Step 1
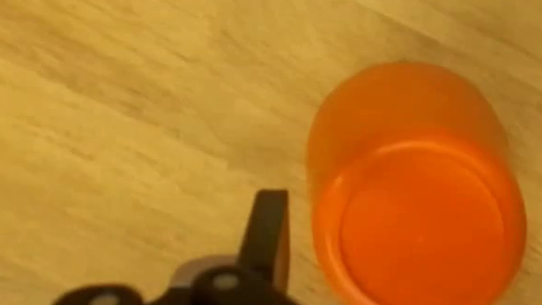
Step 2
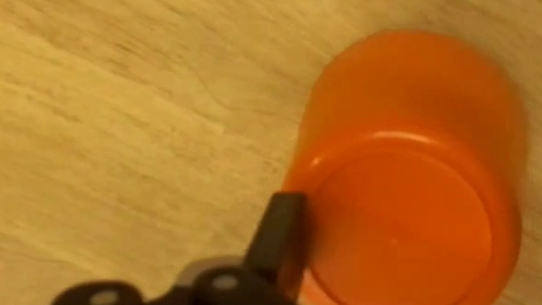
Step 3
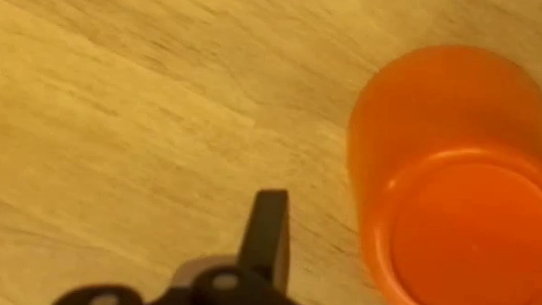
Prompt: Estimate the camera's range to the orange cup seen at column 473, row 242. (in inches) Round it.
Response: 6

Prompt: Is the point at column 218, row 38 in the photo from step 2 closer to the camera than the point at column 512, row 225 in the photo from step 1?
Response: no

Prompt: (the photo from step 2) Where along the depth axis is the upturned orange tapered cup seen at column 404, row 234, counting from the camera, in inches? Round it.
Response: 6

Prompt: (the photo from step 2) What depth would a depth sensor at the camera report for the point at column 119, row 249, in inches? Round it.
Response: 10

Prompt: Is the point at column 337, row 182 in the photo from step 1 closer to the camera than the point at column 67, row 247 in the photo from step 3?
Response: yes

